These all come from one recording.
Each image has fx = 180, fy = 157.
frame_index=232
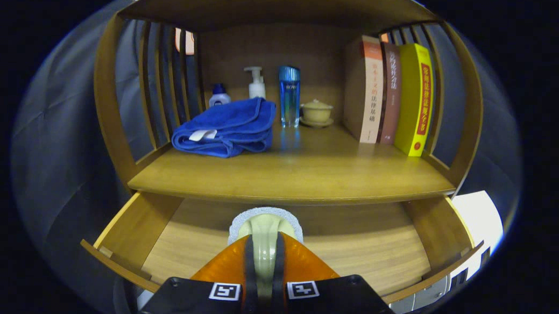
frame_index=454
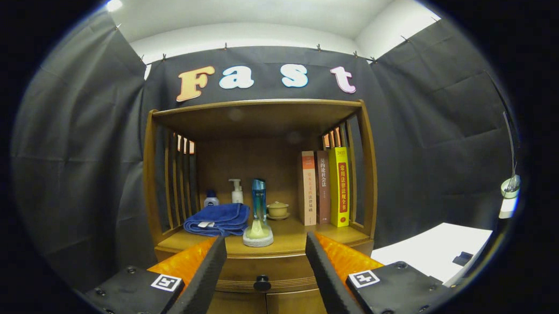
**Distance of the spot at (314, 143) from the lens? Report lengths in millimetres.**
788 millimeters

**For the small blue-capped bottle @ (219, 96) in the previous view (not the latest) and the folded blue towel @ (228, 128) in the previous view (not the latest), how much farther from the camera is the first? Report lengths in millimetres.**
157 millimeters

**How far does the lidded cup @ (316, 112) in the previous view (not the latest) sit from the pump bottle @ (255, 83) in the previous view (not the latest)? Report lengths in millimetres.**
187 millimeters

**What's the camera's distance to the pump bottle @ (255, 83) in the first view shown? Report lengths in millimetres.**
440 millimeters

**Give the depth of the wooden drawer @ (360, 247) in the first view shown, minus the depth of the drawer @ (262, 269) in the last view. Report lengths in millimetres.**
-94 millimeters

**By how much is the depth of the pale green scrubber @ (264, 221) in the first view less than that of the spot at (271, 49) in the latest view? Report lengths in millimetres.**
1183 millimeters

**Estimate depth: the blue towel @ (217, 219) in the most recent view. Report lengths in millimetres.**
474 millimeters

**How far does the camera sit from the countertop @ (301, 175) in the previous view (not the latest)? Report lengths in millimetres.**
238 millimeters

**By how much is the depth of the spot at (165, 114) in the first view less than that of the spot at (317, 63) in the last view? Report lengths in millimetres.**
984 millimeters

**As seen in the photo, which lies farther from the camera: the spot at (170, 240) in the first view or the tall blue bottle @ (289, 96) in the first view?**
the tall blue bottle @ (289, 96) in the first view

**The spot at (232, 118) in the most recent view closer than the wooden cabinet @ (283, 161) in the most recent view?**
yes

